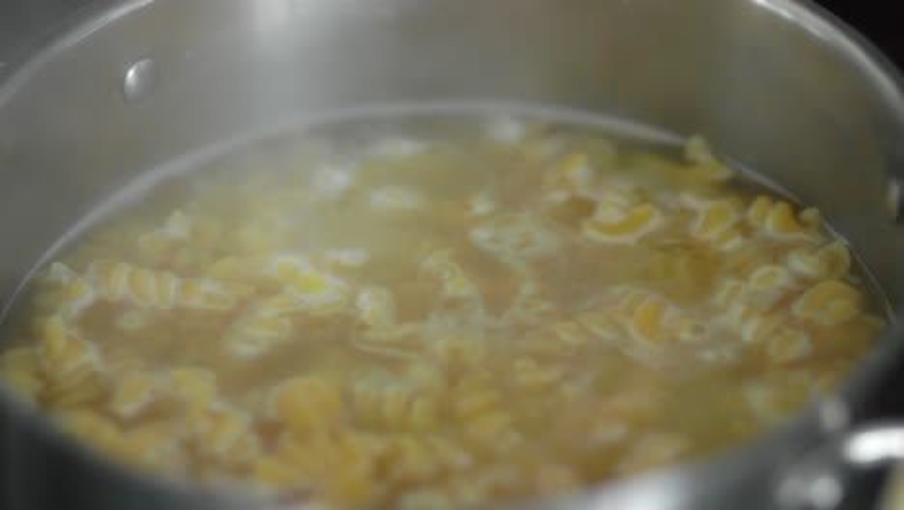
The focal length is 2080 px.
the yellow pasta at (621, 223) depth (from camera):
598 mm
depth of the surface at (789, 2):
579 mm
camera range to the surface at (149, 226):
610 mm
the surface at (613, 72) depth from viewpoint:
631 mm
